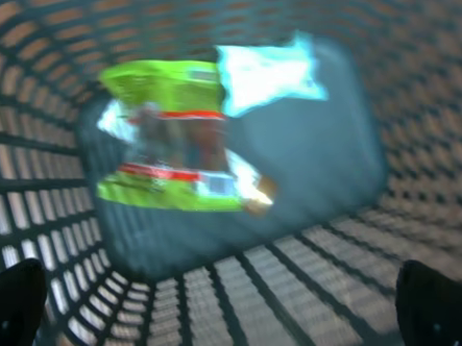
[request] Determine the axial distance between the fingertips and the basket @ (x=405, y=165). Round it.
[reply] 11 in
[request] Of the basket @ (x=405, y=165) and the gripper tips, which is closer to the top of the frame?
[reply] The basket @ (x=405, y=165)
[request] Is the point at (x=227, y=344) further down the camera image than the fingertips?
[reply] Yes
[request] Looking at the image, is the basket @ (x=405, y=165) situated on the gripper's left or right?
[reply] Right
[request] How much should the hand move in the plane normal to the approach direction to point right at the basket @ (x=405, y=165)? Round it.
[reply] Right by 9 in, down by 4 in
